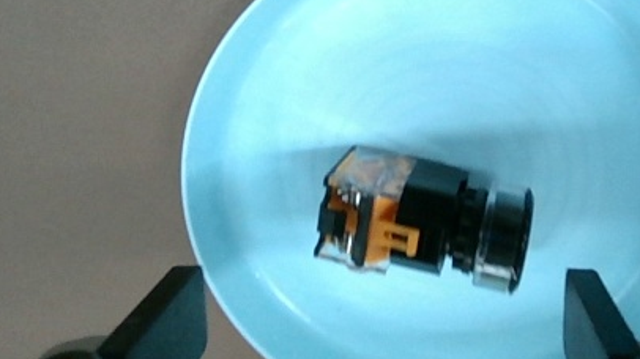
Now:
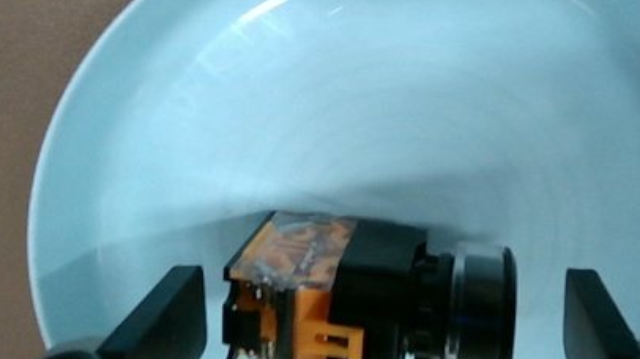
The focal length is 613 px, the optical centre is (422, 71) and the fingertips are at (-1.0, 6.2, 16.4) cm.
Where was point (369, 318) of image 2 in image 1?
[424, 223]
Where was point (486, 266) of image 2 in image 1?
[511, 200]
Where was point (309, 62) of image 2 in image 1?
[392, 36]
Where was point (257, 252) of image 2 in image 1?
[346, 170]
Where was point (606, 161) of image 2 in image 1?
[611, 132]
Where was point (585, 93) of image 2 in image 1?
[600, 80]
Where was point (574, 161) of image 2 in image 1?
[587, 130]
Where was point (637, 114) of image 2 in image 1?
[639, 99]
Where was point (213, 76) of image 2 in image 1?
[319, 40]
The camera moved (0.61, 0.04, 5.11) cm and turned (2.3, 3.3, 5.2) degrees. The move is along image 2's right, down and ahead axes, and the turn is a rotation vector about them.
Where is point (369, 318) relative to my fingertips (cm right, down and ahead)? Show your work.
Same point in image 1: (424, 223)
Lens distortion: small
Corrected for the turn = (424, 223) rotated by (-2.3, -3.3, -5.2) degrees = (404, 250)
Shift in y = 250 - 318 = -68 px
Pixels from centre = 250 - 71 = 179 px
Depth = (focal length · move down - pixels from centre · move ahead) / shift = (613 · 0.04 - 179 · 5.11) / (-68) = (24.52 - 914.69) / (-68) = -890.17 / (-68) = 13.1 cm
Right of the camera = (x - centre x) · depth / focal length = (369 - 422) · 13.1 / 613 = -1.1 cm
Down from the camera = (y - centre y) · depth / focal length = (318 - 71) · 13.1 / 613 = 5.3 cm
From the fingertips = (right, down, depth) - fingertips = (-1.1, 5.3, 13.1) - (-1.0, 6.2, 16.4) = (-0.1, -0.9, -3.3) cm
Between the fingers? maybe
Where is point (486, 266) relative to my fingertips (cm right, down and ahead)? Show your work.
Same point in image 1: (511, 200)
Lens distortion: small
Corrected for the turn = (511, 200) rotated by (-2.3, -3.3, -5.2) degrees = (488, 218)
Shift in y = 218 - 266 = -48 px
Pixels from centre = 218 - 71 = 147 px
Depth = (focal length · move down - pixels from centre · move ahead) / shift = (613 · 0.04 - 147 · 5.11) / (-48) = (24.52 - 751.17) / (-48) = -726.65 / (-48) = 15.1 cm
Right of the camera = (x - centre x) · depth / focal length = (486 - 422) · 15.1 / 613 = 1.6 cm
Down from the camera = (y - centre y) · depth / focal length = (266 - 71) · 15.1 / 613 = 4.8 cm
From the fingertips = (right, down, depth) - fingertips = (1.6, 4.8, 15.1) - (-1.0, 6.2, 16.4) = (2.6, -1.4, -1.3) cm
Between the fingers? maybe
